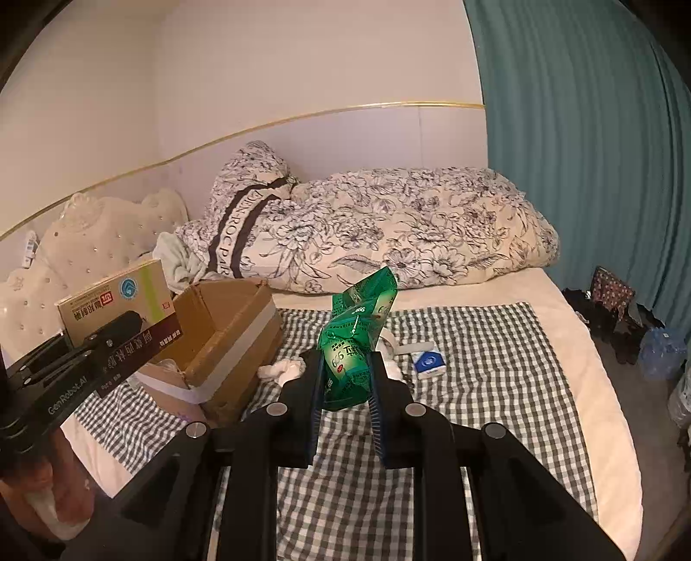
What's the camera's distance to the surface at (412, 507)? 24.3cm
Can you tell if the surface at (432, 374) is more than 80cm away from the camera? Answer yes or no. no
Could you estimate how far the surface at (401, 442) is from the camera? 6.4cm
Compared with the surface at (570, 278), is the surface at (487, 142) closer to the camera? Answer yes or no. yes
I'm trying to tell which is farther from the camera, the surface at (398, 149) or the surface at (550, 413). the surface at (398, 149)
How far does the surface at (570, 278) sit from the surface at (487, 142)? 106.0cm
